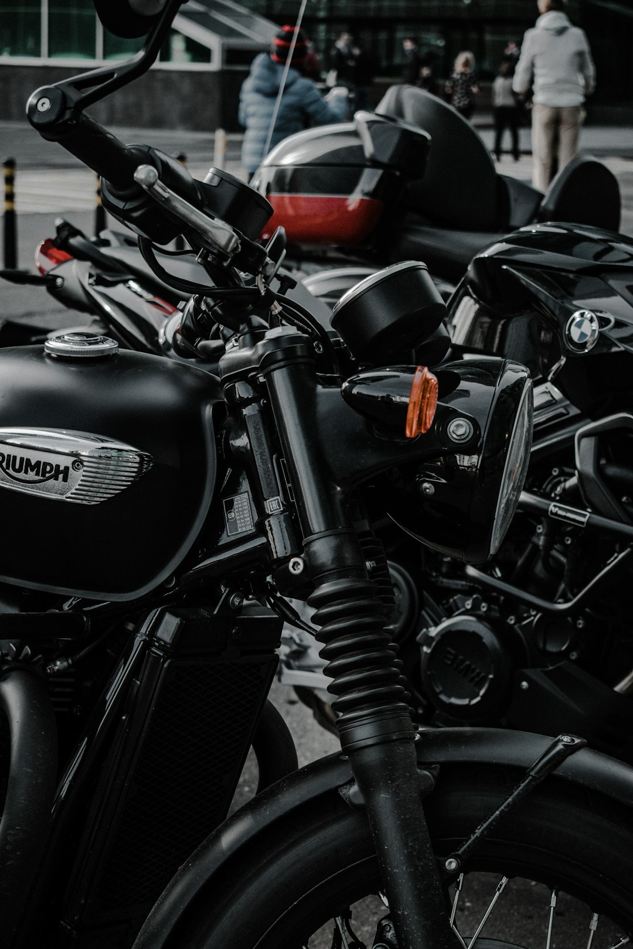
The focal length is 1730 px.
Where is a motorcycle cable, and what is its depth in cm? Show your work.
Position in the image: (243, 295)
Endpoints: (139, 248), (334, 348)
Size in pixels = √((334 − 139)² + (348 − 248)²) = 219 px
True size ≈ 20.8 cm
Distance from the camera = focal length × true size / size in pixels = 1730 × 20.8 / 219 = 164.3 cm
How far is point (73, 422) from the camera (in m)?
1.70
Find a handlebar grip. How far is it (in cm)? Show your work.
Position in the image: (84, 137)
Endpoints: (30, 99), (136, 186)
Size in pixels = √((136 − 30)² + (186 − 99)²) = 137 px
True size ≈ 12.4 cm
Distance from the camera = focal length × true size / size in pixels = 1730 × 12.4 / 137 = 156.6 cm
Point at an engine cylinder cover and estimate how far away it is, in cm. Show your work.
Position in the image: (464, 668)
Endpoints: (446, 620), (484, 720)
Size in pixels = √((484 − 446)² + (720 − 620)²) = 107 px
True size ≈ 14.5 cm
Distance from the camera = focal length × true size / size in pixels = 1730 × 14.5 / 107 = 234.4 cm
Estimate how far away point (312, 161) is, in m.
3.09
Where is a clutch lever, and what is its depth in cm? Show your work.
Position in the image: (189, 214)
Endpoints: (136, 170), (237, 252)
Size in pixels = √((237 − 136)² + (252 − 170)²) = 130 px
True size ≈ 11.8 cm
Distance from the camera = focal length × true size / size in pixels = 1730 × 11.8 / 130 = 157.0 cm
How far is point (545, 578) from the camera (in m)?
2.32
